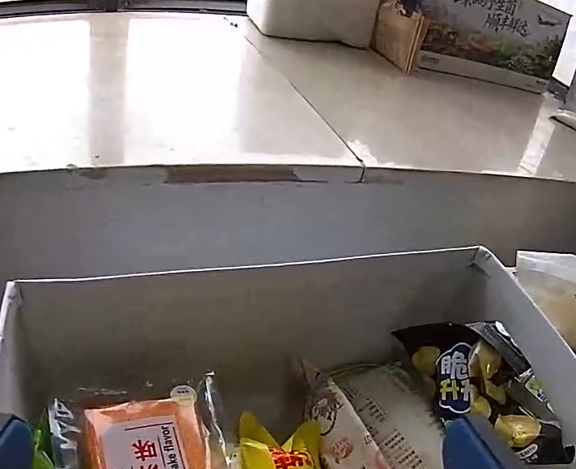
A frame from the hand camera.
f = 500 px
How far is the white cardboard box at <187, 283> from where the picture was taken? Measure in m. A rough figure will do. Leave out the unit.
0.25
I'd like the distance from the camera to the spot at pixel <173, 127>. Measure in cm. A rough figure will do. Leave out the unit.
36
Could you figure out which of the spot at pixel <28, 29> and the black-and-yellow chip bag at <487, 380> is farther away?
spot at pixel <28, 29>
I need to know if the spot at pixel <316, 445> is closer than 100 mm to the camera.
nope
